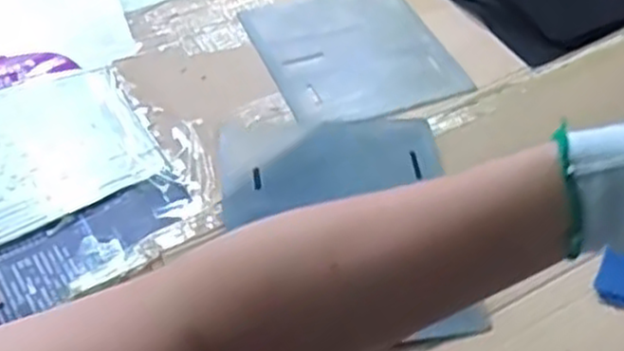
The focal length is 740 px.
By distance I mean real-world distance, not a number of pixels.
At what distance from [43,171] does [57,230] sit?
0.218ft

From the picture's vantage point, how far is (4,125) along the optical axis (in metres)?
0.746

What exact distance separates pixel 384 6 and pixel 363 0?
2.9 centimetres

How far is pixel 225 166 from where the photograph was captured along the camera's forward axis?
2.285 ft

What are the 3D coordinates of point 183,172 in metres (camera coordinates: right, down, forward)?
(-0.119, -0.003, 0.705)

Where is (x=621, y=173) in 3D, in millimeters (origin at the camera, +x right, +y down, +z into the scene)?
(132, -1, 309)

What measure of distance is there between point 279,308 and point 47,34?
83.3 cm

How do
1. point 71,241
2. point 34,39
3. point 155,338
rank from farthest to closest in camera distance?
point 34,39, point 71,241, point 155,338

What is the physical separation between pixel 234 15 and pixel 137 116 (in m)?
0.196

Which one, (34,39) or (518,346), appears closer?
(518,346)

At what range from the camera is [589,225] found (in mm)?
325

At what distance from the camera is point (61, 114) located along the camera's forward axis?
29.51 inches

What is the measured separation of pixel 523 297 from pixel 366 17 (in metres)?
0.410

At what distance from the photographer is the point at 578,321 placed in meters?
0.573

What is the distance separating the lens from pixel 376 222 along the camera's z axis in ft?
1.093

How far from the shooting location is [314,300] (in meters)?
0.334

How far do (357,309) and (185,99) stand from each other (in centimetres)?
47.3

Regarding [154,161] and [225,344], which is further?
[154,161]

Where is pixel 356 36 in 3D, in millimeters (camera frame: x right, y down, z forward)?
(51, -160, 850)

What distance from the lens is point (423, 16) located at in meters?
0.875

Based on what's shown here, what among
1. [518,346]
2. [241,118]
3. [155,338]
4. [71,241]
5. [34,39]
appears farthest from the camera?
[34,39]

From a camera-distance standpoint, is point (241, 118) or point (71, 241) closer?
point (71, 241)

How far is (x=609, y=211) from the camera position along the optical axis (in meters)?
0.319
